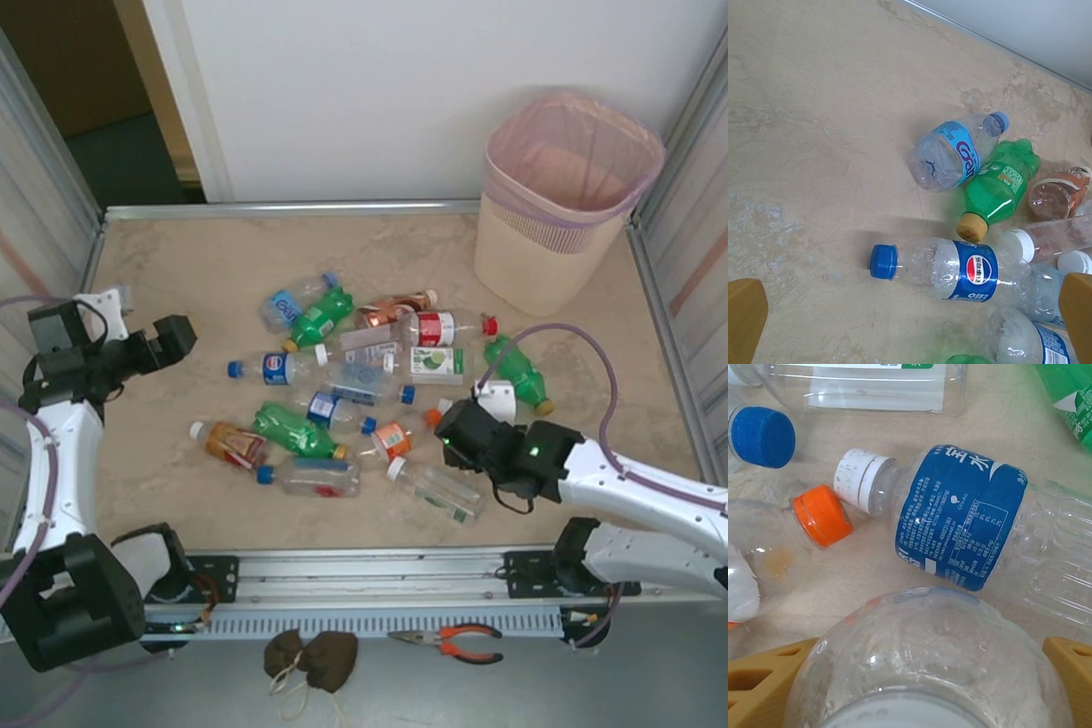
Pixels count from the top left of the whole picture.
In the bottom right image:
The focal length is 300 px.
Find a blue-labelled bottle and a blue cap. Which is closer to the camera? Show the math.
Blue-labelled bottle: at (958, 514), depth ~ 12.3 cm
Blue cap: at (763, 436), depth ~ 15.7 cm
Compare the depths: 12.3 < 15.7
Closer: blue-labelled bottle
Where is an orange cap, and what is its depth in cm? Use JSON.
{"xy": [822, 514], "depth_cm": 14.7}
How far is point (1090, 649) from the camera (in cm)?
8.2
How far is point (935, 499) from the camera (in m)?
0.125
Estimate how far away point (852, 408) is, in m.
0.198
